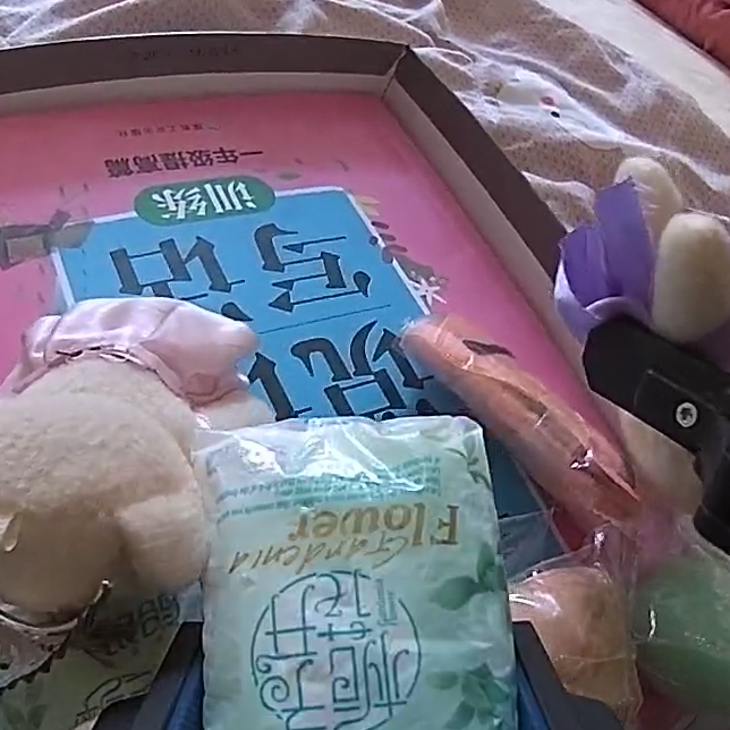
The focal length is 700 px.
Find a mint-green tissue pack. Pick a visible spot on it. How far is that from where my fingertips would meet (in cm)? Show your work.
Where the fingertips would meet: pixel (359, 642), depth ≈ 13.1 cm
Mint-green tissue pack: pixel (357, 620), depth ≈ 9.8 cm
Ahead = object depth - fingertip depth = 9.8 - 13.1 = -3.3 cm
Right of the fingertips ≈ 0.0 cm
Down from the fingertips ≈ -1.2 cm
Straight-line distance = sqrt(ahead^2 + right^2 + down^2) = sqrt((-3.3)^2 + 0.0^2 + (-1.2)^2) = 3.5 cm
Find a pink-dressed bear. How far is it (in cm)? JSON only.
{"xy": [74, 484], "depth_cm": 9.7}
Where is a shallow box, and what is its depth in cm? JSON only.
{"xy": [142, 59], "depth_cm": 22.4}
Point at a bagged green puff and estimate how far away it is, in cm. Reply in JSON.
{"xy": [709, 631], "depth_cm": 17.0}
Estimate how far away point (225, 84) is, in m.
0.25
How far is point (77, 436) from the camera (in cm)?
10.1
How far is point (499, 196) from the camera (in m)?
0.26
